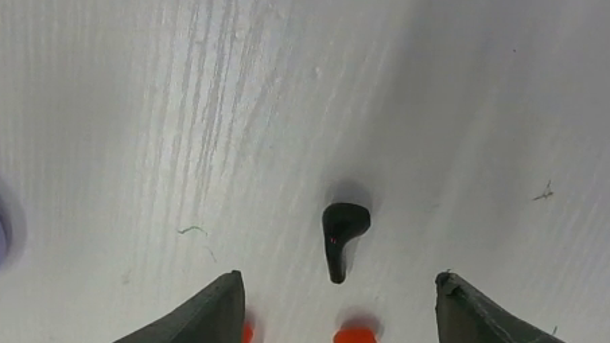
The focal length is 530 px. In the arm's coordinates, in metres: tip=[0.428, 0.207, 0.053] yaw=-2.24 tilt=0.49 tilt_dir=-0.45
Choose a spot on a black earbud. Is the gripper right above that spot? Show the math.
Black earbud: pixel (344, 221)
Going straight down, the gripper lands at: (350, 237)
Gap right in the image: about -0.002 m
Gap up in the image: about 0.006 m
Image right, in the arm's axes = (cos(yaw), sin(yaw)) = (cos(-2.24), sin(-2.24)) = (-0.620, -0.784)
Image up, in the arm's axes = (-sin(yaw), cos(yaw)) = (0.784, -0.620)
Move = gap right * image right + gap up * image up = -0.002 * (-0.620, -0.784) + 0.006 * (0.784, -0.620) = (0.006, -0.002) m
Goal = tip + move = (0.428, 0.207) + (0.006, -0.002) = (0.434, 0.205) m
Distance to move = sqrt(0.006^2 + (-0.002)^2) = 0.006 m
Lined up (within 0.02 m)? 0.006 < 0.02, so yes
